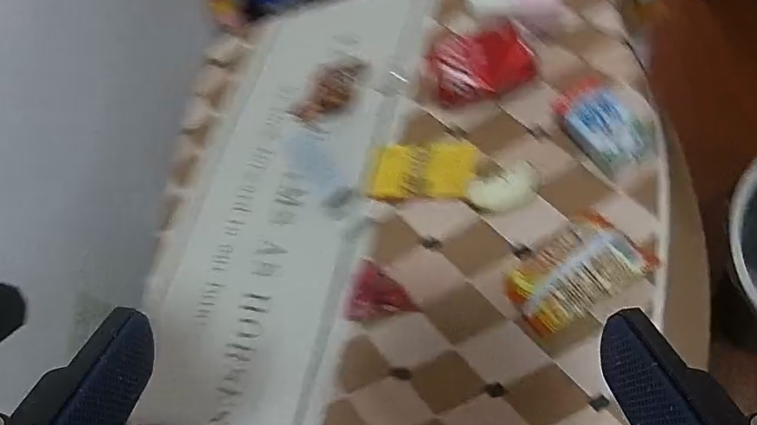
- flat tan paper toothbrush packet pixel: Not found
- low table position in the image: (469, 394)
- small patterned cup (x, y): Not found
